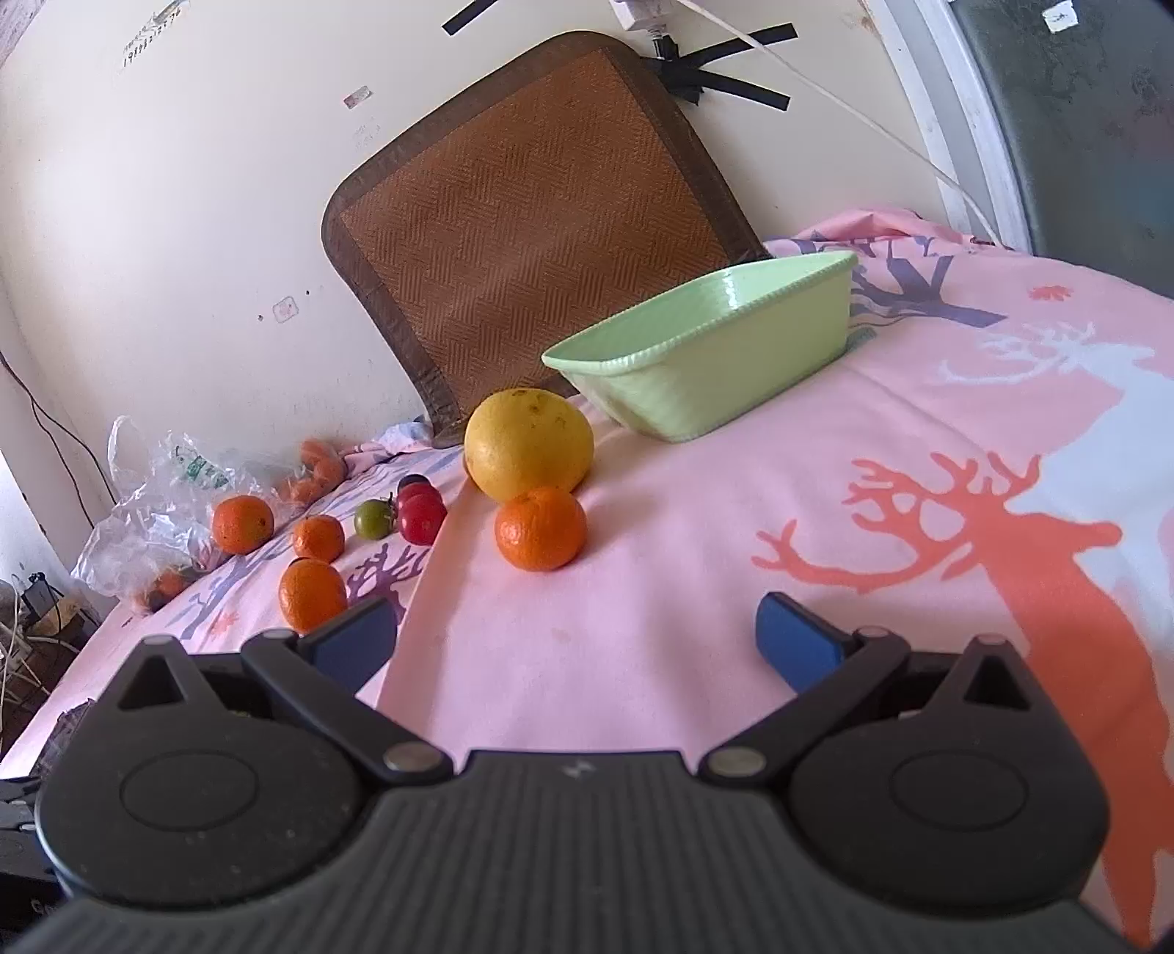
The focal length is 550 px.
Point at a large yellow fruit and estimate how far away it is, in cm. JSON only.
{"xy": [527, 439], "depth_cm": 25.7}
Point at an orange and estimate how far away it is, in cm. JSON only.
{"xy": [540, 531], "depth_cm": 21.5}
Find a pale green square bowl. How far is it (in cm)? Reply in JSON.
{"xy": [682, 362], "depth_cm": 24.3}
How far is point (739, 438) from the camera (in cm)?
25.3
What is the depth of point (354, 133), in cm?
48.0
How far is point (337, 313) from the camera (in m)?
0.570
